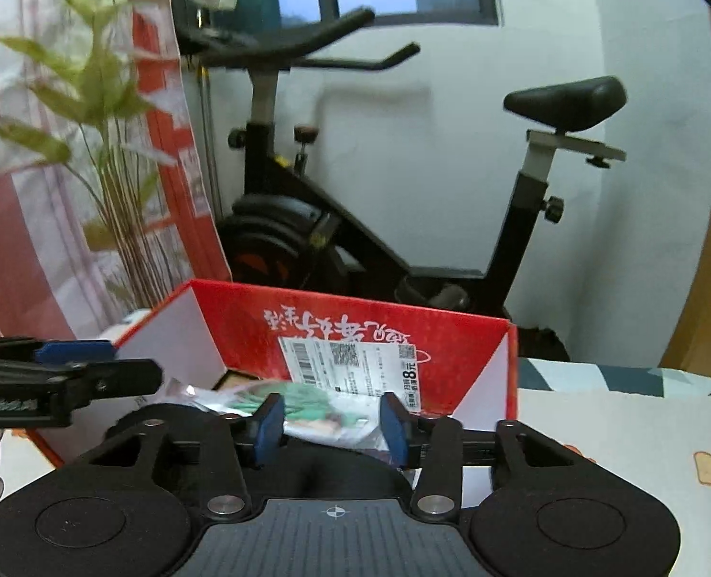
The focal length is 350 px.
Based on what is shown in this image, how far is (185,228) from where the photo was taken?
65.3 centimetres

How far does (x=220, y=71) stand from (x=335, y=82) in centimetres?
39.9

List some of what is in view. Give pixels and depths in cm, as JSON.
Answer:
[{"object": "red box", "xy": [444, 365], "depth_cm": 27.7}]

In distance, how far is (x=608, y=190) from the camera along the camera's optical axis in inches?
28.46

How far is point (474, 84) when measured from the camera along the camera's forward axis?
77.6 centimetres

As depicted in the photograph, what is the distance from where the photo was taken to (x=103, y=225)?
0.476 metres

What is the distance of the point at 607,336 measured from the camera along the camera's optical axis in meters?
0.689

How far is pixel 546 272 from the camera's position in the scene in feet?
3.148

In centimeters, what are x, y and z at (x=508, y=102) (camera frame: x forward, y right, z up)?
(55.9, 29.0, 35.1)

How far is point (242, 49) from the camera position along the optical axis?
445 millimetres

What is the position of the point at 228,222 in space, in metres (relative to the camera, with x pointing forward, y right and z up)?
(0.856, -0.319, 0.173)

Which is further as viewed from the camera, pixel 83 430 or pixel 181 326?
pixel 181 326

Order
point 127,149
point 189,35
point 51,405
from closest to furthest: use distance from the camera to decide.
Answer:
point 51,405 < point 127,149 < point 189,35

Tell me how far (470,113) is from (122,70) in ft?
2.625

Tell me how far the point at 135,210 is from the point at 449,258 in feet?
2.739

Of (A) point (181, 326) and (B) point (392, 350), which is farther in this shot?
(A) point (181, 326)

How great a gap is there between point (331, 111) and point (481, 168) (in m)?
0.448

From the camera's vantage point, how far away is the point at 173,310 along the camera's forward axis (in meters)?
0.318
